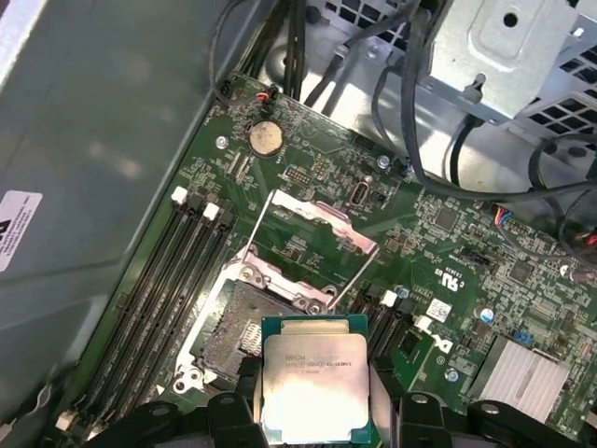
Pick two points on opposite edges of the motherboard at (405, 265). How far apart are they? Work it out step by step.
Physical span ≈ 28.1 cm
Opposite edges: (127, 269), (573, 264)
Span in pixels = sqrt((573 - 127)^2 + (269 - 264)^2) = 446 px
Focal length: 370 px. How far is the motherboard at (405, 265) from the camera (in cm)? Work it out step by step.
Depth = focal length * physical span / span in pixels = 370 * 28.1 / 446 = 23.3 cm
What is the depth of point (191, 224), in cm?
22.4
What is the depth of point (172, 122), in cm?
19.5
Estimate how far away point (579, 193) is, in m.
0.238
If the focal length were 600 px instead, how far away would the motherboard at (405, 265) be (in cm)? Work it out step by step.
Depth = focal length * physical span / span in pixels = 600 * 28.1 / 446 = 37.8 cm
